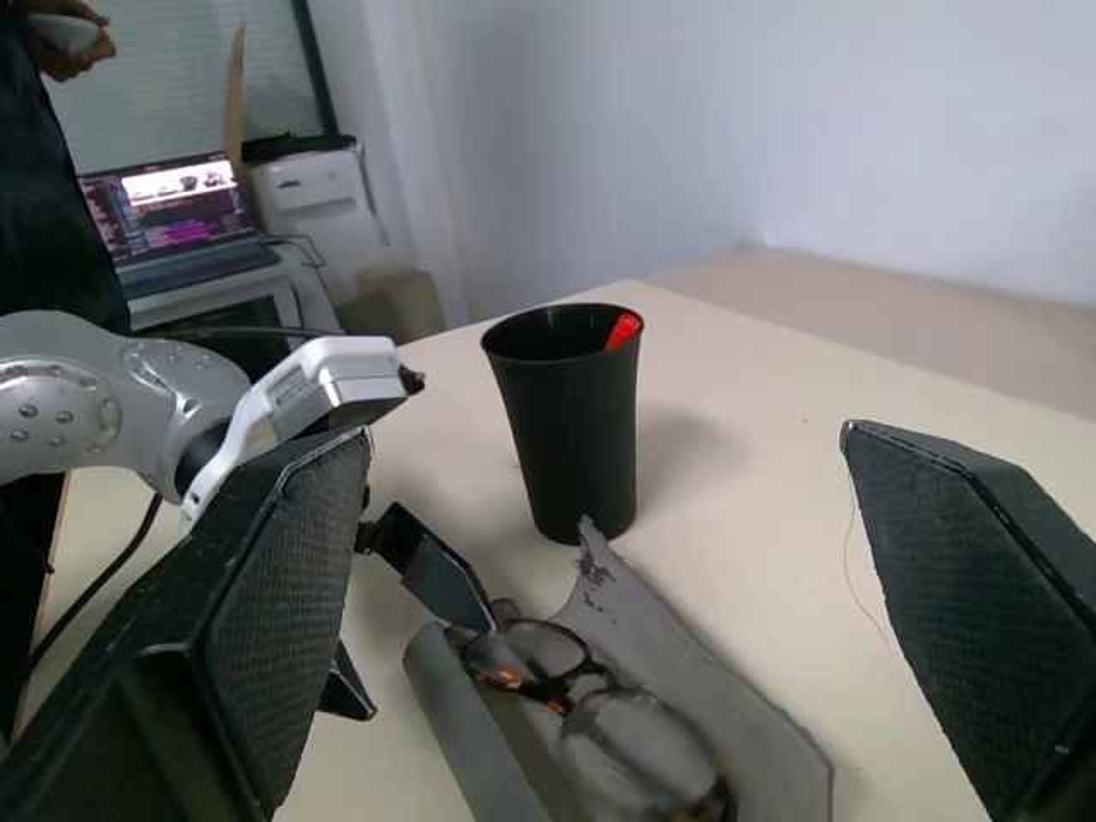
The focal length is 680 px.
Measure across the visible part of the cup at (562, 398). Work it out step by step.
Actual span ≈ 13.0 cm
Opposite edges: (562, 305), (562, 543)
Span in the image = 543 − 305 = 238 px
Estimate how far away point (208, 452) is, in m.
0.273
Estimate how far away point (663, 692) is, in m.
0.265
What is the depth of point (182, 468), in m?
0.276
